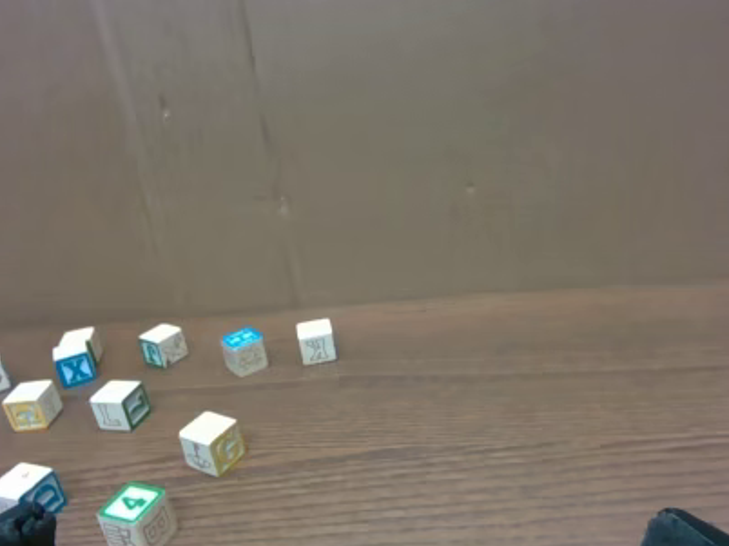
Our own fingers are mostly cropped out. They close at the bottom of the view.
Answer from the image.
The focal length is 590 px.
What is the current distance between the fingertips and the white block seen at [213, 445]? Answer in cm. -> 31.9 centimeters.
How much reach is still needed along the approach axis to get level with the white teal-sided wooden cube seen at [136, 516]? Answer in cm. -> 18.6 centimeters.
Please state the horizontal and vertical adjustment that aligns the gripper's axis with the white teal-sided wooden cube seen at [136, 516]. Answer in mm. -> Left by 130 millimeters, down by 168 millimeters.
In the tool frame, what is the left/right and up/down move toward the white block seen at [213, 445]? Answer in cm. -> Left by 10.2 centimeters, down by 16.7 centimeters.
